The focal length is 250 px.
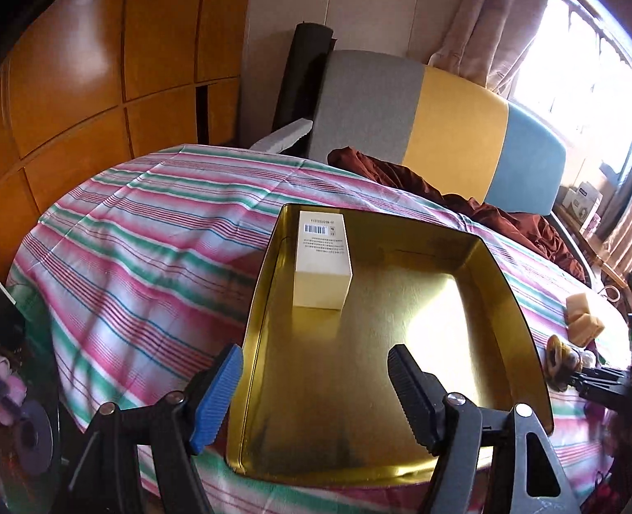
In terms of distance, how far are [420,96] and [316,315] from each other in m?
0.925

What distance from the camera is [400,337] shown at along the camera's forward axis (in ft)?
0.761

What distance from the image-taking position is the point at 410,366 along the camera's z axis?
0.090 m

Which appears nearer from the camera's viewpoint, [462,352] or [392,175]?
[462,352]

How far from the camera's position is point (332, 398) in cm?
18.2

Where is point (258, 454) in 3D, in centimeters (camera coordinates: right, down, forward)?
(-4.3, 14.4, 14.0)

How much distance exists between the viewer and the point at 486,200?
0.843 m

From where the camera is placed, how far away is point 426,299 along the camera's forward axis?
0.272 meters

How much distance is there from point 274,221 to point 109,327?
0.254m

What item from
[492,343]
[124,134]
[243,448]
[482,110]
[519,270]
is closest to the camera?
[243,448]

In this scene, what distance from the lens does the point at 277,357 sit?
0.205 metres

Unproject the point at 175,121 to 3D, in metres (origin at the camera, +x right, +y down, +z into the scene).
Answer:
(-0.542, -0.546, 0.771)

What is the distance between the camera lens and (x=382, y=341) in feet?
0.745

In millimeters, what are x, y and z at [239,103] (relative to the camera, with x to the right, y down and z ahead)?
(-403, -830, 1129)

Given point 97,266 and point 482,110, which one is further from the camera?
point 482,110

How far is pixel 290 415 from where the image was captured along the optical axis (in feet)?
0.552

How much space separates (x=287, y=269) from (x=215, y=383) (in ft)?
0.670

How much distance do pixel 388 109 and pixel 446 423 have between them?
993 mm

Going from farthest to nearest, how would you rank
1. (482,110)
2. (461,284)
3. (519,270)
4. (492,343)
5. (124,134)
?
1. (482,110)
2. (124,134)
3. (519,270)
4. (461,284)
5. (492,343)

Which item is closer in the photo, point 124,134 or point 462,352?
point 462,352

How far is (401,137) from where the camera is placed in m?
0.842

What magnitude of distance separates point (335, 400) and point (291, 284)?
5.08 inches

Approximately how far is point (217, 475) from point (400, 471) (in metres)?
0.140
